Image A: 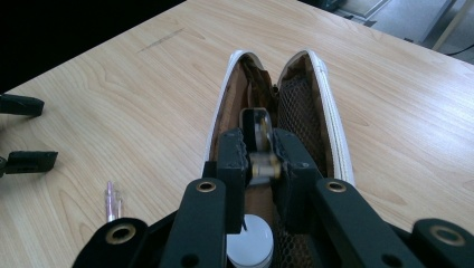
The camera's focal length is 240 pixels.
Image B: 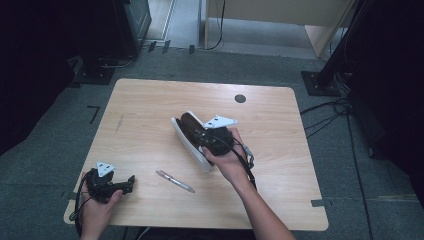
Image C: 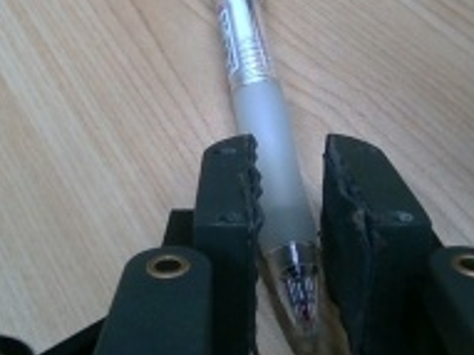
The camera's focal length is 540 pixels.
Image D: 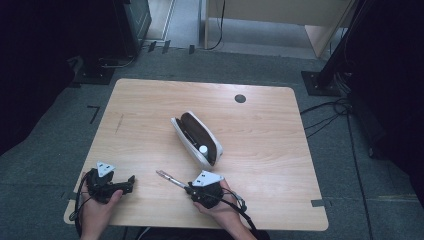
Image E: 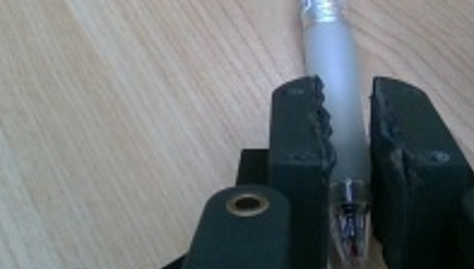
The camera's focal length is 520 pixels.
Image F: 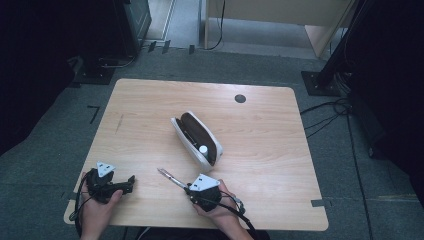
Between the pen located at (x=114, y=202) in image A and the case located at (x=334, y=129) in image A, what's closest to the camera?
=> case
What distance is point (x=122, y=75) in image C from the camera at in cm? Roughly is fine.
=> 14
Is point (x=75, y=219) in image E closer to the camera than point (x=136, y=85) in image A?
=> yes
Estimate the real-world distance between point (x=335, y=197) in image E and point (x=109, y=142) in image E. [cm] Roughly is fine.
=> 6
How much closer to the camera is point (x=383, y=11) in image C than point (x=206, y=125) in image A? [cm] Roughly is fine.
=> 15
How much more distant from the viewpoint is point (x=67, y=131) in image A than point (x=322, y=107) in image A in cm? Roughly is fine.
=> 15
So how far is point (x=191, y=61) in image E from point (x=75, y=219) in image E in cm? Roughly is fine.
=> 4
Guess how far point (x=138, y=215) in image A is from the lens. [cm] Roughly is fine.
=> 23
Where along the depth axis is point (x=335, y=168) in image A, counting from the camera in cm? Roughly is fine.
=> 12
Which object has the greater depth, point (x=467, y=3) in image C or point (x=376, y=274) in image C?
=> point (x=467, y=3) in image C
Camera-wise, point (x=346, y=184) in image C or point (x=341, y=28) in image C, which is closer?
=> point (x=346, y=184) in image C
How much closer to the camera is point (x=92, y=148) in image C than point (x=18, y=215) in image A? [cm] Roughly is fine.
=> 11
